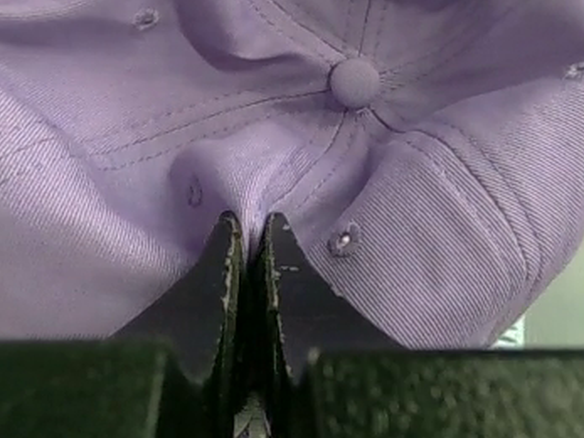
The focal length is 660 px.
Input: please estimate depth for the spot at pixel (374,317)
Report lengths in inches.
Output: 5.6 inches.
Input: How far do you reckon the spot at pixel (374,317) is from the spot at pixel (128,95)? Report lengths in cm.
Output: 8.9 centimeters.
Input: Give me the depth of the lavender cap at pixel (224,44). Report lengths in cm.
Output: 18.4 centimeters.
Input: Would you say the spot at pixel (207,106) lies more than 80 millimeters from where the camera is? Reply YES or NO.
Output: YES.
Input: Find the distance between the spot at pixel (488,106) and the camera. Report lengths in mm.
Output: 165 millimeters.
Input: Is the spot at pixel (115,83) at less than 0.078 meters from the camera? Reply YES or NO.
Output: NO.
